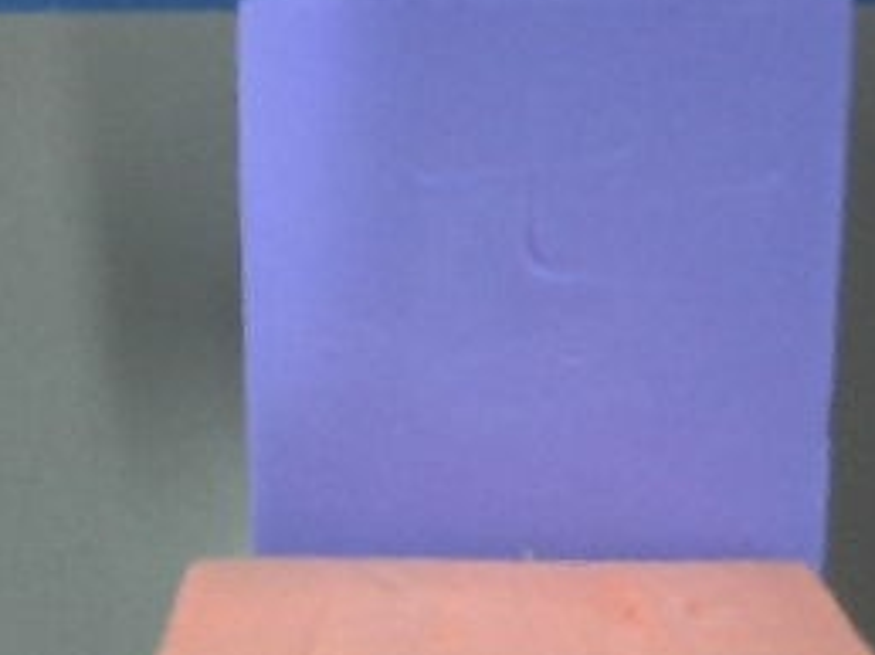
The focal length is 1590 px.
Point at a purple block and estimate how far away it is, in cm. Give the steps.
Pixel: (547, 212)
Edge pixels: (245, 271), (835, 271)
Size in the image = 835 - 245 = 590 px
True size ~ 5.6 cm
Depth = focal length * true size / size in the image = 1590 * 5.6 / 590 = 15.1 cm
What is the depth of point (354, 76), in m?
0.15
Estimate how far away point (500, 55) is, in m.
0.14
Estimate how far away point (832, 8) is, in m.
0.14
